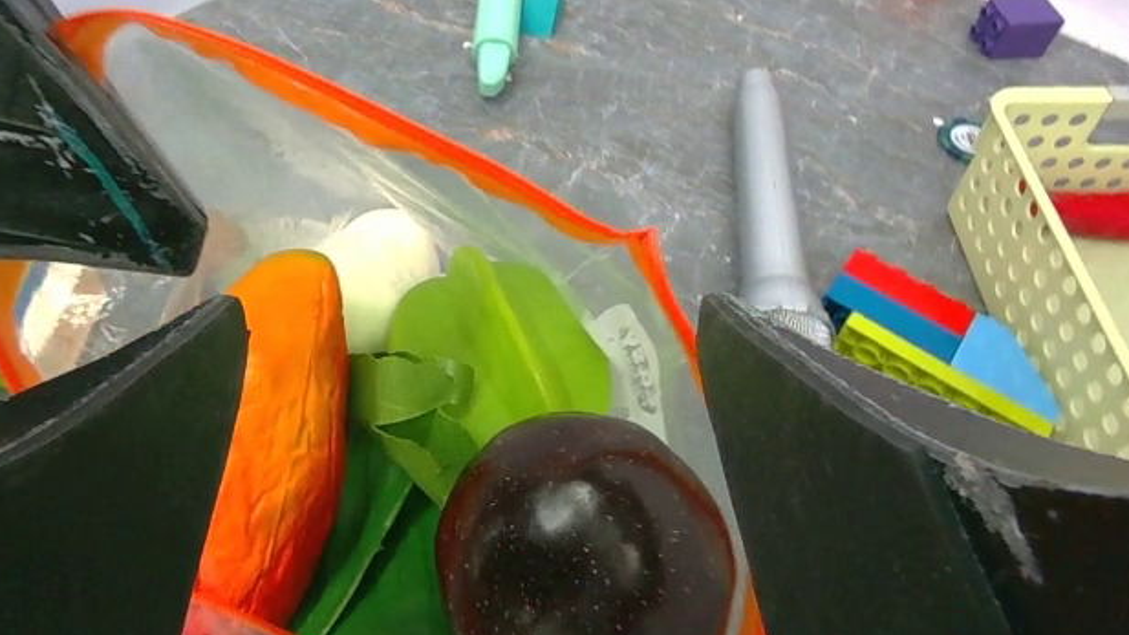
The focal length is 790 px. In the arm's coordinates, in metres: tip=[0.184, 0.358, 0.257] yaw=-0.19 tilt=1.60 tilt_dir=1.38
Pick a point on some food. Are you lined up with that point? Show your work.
Food: pixel (582, 542)
Where the gripper would land if it went straight down: (480, 441)
Offset right in the image ~ 0.022 m
Offset up in the image ~ -0.028 m
Image right, in the arm's axes = (cos(yaw), sin(yaw)) = (cos(-0.19), sin(-0.19)) = (0.982, -0.189)
Image up, in the arm's axes = (-sin(yaw), cos(yaw)) = (0.189, 0.982)
Move = offset right * image right + offset up * image up = 0.022 * (0.982, -0.189) + (-0.028) * (0.189, 0.982) = (0.016, -0.032) m
Target = tip + move = (0.184, 0.358) + (0.016, -0.032) = (0.200, 0.326) m
Length of the move = sqrt(0.016**2 + (-0.032)**2) = 0.036 m
Lined up (within 0.02 m)? 0.036 >= 0.02, so no
